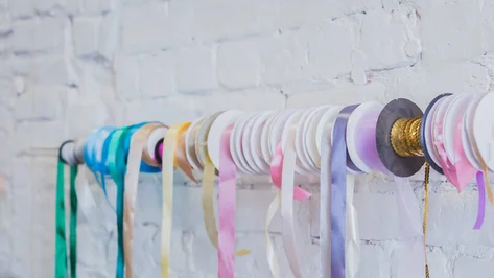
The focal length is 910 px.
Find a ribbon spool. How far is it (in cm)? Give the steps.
Location: (400, 138)
Edges: (397, 99), (402, 177)
Span in pixels = sqrt((402 - 397)^2 + (177 - 99)^2) = 78 px
Actual span: about 6.8 cm
Depth = focal length * actual span / span in pixels = 910 * 6.8 / 78 = 79.3 cm
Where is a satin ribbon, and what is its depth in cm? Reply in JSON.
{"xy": [275, 270], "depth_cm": 87.9}
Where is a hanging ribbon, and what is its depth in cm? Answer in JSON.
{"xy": [167, 233], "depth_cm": 92.7}
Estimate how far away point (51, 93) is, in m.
1.178
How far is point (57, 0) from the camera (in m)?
1.164
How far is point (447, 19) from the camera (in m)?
0.873
